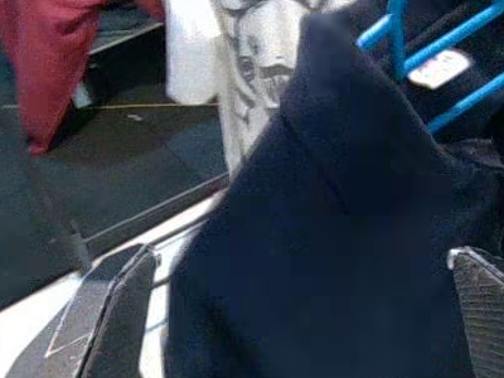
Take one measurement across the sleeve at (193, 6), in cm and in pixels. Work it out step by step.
Actual span ≈ 8.0 cm
Endpoints: (167, 6), (212, 6)
Span in the image = 212 - 167 = 45 px
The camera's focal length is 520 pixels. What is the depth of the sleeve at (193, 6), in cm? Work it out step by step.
Distance = focal length · actual span / span in the image = 520 · 8.0 / 45 = 92.4 cm
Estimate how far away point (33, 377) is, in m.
0.070
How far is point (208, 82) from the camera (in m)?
0.941
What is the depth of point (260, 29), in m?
0.863
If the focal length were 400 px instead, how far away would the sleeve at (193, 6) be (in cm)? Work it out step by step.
Distance = focal length · actual span / span in the image = 400 · 8.0 / 45 = 71.1 cm
